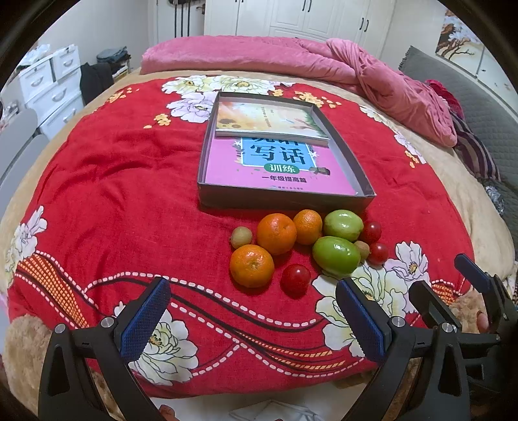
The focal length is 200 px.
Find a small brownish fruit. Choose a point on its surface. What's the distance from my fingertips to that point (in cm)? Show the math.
Where the fingertips would meet: at (254, 273), depth ~ 13.1 cm
Small brownish fruit: at (241, 236), depth ~ 19.8 cm
Forward = object depth - fingertip depth = 19.8 - 13.1 = 6.7 cm
Right of the fingertips ~ -1.3 cm
Down from the fingertips ~ -2.0 cm
Straight-line distance = sqrt(forward**2 + right**2 + down**2) = sqrt(6.7**2 + (-1.3)**2 + (-2.0)**2) = 7.1 cm
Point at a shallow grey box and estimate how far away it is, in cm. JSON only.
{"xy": [285, 201], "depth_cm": 22.5}
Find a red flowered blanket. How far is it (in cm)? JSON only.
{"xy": [107, 200], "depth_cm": 20.7}
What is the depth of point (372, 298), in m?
0.189
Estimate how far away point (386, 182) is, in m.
0.313
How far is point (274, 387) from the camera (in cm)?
14.6
